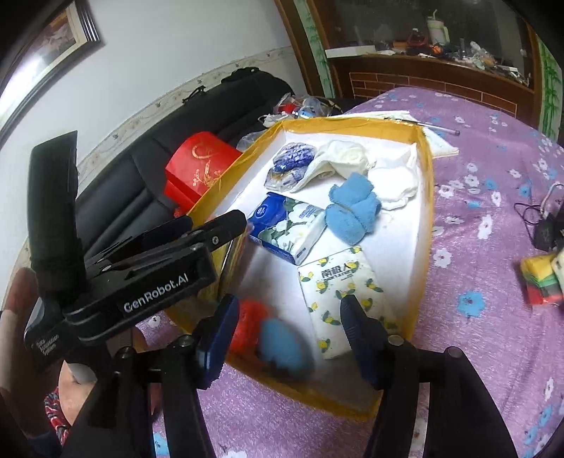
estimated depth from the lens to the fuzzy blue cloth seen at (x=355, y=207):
6.5 in
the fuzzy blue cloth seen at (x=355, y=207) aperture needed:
1.9 in
